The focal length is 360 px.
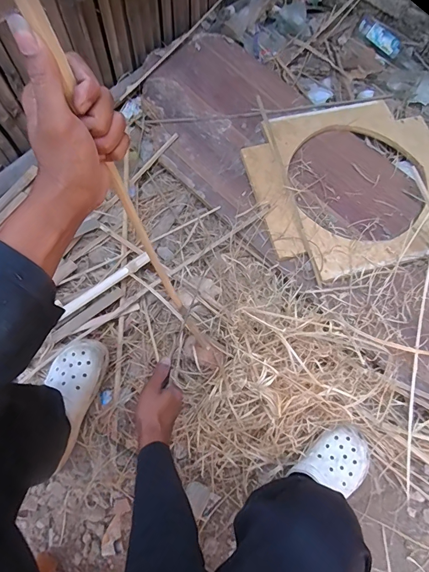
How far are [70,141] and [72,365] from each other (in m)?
0.518

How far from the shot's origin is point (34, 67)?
238mm

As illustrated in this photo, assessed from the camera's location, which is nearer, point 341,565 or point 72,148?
point 72,148

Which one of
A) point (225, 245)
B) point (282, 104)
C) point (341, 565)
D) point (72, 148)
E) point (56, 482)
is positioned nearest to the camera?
point (72, 148)

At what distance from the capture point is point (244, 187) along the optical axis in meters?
0.861

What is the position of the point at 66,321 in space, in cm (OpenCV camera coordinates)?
(-30.4, 7.2, 74.5)

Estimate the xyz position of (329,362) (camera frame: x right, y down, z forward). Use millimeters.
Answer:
(214, 142, 677)

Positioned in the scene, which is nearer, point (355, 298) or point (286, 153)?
point (355, 298)

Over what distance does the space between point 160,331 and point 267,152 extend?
0.497 m

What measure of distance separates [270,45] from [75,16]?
57.0 cm

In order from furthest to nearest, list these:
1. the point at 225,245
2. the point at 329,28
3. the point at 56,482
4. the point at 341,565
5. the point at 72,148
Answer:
1. the point at 329,28
2. the point at 225,245
3. the point at 56,482
4. the point at 341,565
5. the point at 72,148

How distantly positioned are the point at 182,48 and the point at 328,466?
1.088 m

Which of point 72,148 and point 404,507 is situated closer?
point 72,148

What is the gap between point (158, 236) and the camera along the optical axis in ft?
2.779

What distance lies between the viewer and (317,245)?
2.609 feet

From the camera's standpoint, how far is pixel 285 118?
0.903 metres

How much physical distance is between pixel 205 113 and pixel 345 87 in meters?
0.419

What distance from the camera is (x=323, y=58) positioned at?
105.3 centimetres

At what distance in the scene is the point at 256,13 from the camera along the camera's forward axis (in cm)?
103.8

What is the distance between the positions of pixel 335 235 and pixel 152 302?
17.01 inches

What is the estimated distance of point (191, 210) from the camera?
34.91 inches

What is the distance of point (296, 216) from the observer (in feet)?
2.667

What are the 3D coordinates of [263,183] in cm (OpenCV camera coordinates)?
(11.4, -24.0, 85.3)
